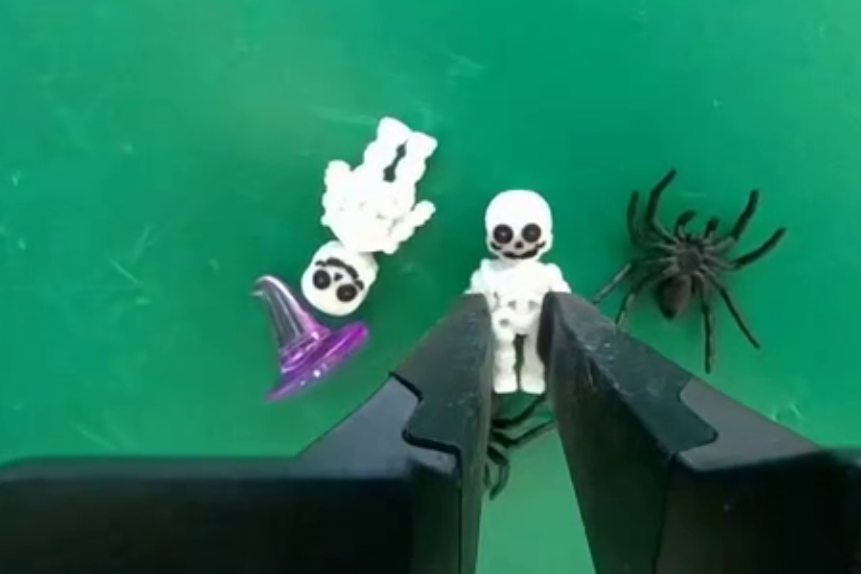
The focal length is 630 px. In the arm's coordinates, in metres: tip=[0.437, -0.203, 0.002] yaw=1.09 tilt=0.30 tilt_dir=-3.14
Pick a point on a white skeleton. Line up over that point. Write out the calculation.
White skeleton: pixel (516, 275)
Where the gripper would land: (531, 331)
Gap right in the picture ≈ -0.002 m
Gap up in the picture ≈ 0.010 m
Picture right, in the arm's axes = (cos(yaw), sin(yaw)) = (cos(1.09), sin(1.09)) = (0.462, 0.887)
Picture up, in the arm's axes = (-sin(yaw), cos(yaw)) = (-0.887, 0.462)
Move = gap right · picture right + gap up · picture up = -0.002 · (0.462, 0.887) + 0.010 · (-0.887, 0.462) = (-0.010, 0.003) m
Goal = tip + move = (0.437, -0.203) + (-0.010, 0.003) = (0.427, -0.200) m
Distance to move = √((-0.010)² + 0.003²) = 0.010 m
Already lined up (within 0.02 m)? 0.010 < 0.02, so yes
